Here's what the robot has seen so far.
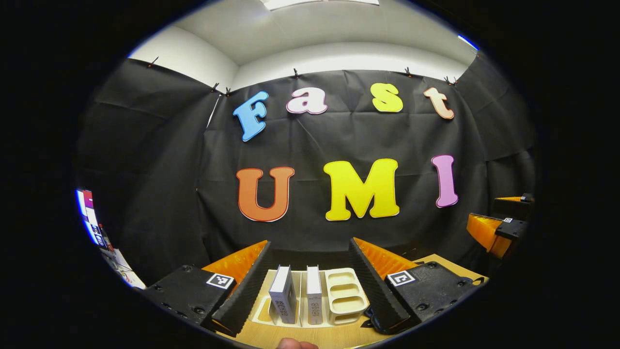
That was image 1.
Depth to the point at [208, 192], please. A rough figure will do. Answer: About 0.64 m from the camera.
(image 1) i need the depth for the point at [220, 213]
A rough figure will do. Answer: Estimated at 0.64 m.
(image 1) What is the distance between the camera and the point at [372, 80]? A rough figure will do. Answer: About 0.69 m.
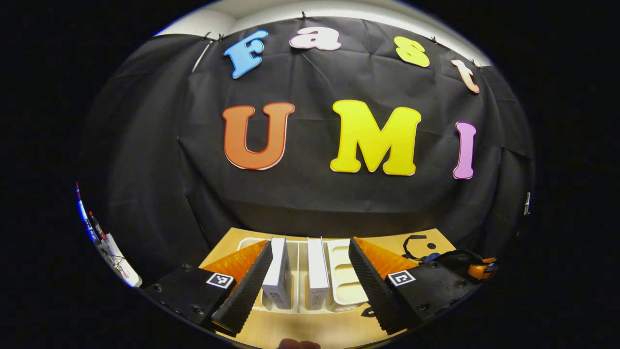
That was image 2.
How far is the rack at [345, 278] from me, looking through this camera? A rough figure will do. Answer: 0.26 m.
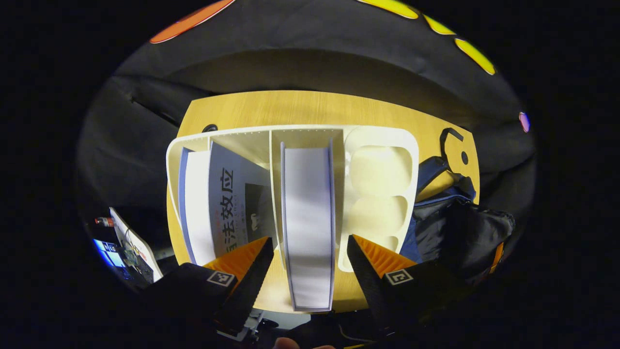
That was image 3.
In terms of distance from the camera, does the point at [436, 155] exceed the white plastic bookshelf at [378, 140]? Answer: Yes.
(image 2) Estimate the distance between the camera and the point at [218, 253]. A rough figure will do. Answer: The point at [218, 253] sits about 0.43 m away.
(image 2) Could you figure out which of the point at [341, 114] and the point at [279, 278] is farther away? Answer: The point at [341, 114] is the farther one.
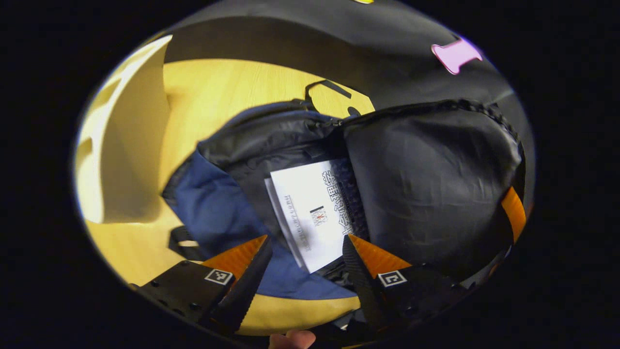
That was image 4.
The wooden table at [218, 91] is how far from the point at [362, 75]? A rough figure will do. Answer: I get 0.39 m.
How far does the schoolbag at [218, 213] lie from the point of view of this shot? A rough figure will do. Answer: Roughly 0.14 m.
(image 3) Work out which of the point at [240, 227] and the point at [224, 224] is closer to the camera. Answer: The nearer one is the point at [224, 224].
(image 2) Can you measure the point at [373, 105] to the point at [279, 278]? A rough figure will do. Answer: I'd say 0.59 m.
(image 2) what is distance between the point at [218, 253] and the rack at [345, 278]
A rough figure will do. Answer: It's about 0.45 m.
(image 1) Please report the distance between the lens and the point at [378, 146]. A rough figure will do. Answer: Looks like 0.64 m.
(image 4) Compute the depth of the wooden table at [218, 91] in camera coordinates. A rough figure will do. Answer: Depth: 0.20 m.
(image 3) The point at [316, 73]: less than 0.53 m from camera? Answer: Yes.
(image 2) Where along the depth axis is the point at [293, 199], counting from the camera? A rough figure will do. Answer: That's 0.56 m.
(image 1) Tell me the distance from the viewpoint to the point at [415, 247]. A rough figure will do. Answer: The depth is 0.54 m.
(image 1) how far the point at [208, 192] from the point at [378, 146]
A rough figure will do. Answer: I get 0.86 m.
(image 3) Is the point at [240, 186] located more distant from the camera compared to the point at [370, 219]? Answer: No.
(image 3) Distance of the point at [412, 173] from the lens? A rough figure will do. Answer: The depth is 0.15 m.
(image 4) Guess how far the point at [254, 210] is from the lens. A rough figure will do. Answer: I'd say 0.17 m.
